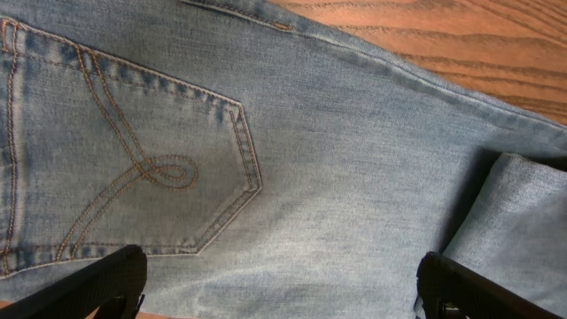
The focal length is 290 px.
(1) When the pocket seen at (x=130, y=171) is pulled away from the denim seen at (x=225, y=137), which side of the pocket seen at (x=130, y=171) goes last, right or left?
Solution: right
(2) Which way should the camera turn, left or right, for the pocket seen at (x=130, y=171) to leave the frame before whatever is at the centre of the current view does?
Solution: right
